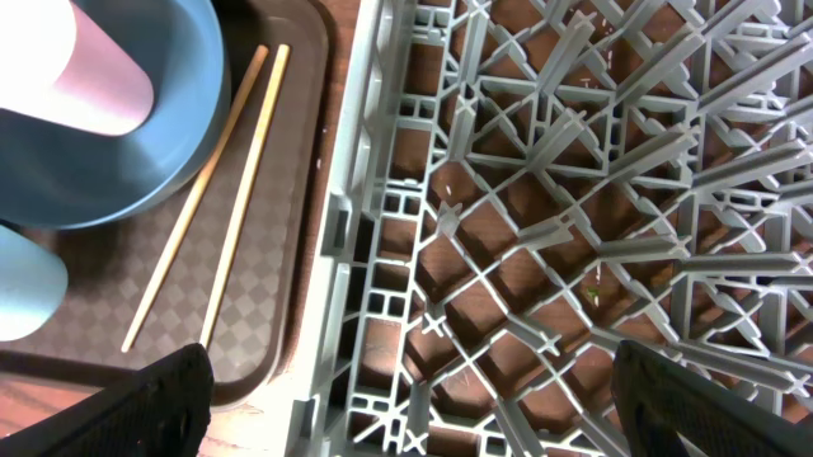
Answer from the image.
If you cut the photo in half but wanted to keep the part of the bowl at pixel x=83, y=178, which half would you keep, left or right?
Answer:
left
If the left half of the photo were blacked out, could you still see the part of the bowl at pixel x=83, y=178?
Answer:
no
